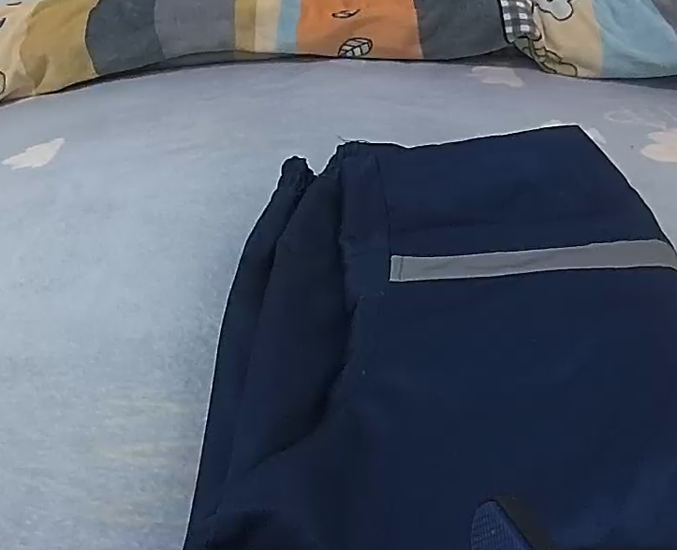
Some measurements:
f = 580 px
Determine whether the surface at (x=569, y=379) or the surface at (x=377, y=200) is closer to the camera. The surface at (x=569, y=379)
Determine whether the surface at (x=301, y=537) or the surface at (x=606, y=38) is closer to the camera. The surface at (x=301, y=537)
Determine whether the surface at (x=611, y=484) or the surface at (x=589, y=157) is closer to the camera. The surface at (x=611, y=484)
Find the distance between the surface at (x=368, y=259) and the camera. ~33.1 cm
